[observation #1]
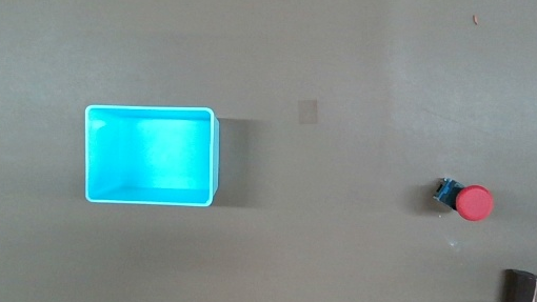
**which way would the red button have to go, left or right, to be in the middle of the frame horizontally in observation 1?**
left

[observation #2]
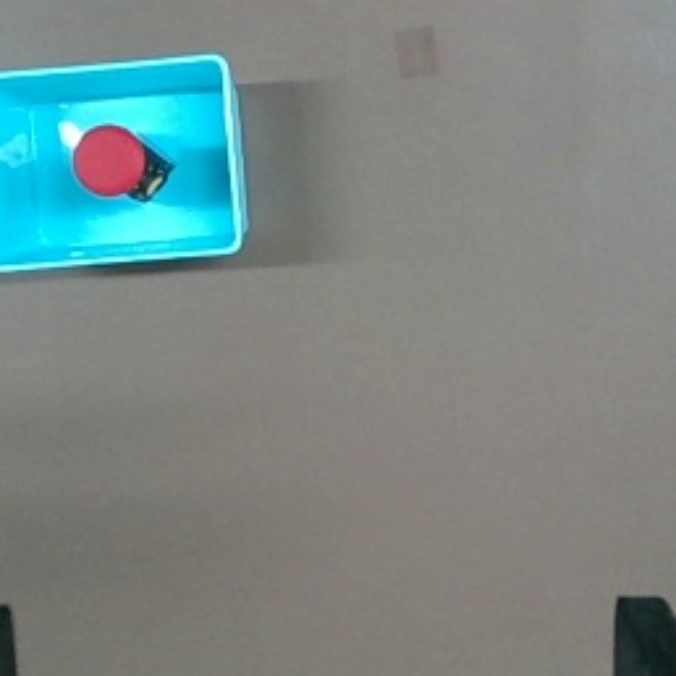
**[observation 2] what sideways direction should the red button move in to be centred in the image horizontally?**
right

